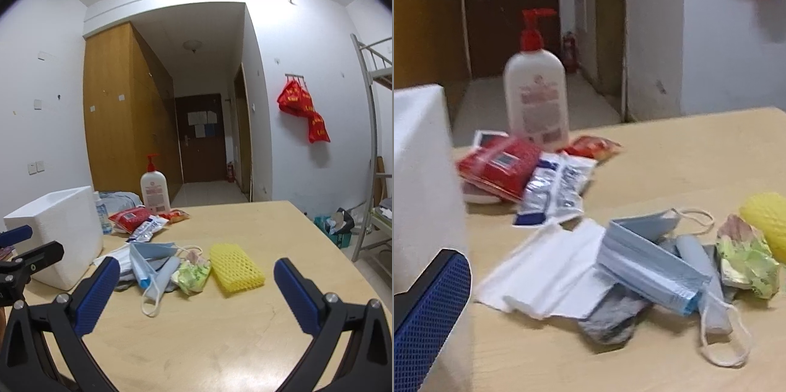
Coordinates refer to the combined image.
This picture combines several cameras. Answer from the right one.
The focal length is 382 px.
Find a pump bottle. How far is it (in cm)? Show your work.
Position in the image: (536, 94)
Opposite edges: (503, 83), (565, 78)
Size in pixels = √((565 − 503)² + (83 − 78)²) = 62 px
Actual size ≈ 8.3 cm
Depth = focal length × actual size / size in pixels = 382 × 8.3 / 62 = 51.1 cm
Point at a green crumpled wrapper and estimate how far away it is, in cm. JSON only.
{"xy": [743, 262], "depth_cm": 28.8}
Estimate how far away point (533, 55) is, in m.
0.47
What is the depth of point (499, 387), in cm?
20.7
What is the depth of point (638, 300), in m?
0.27
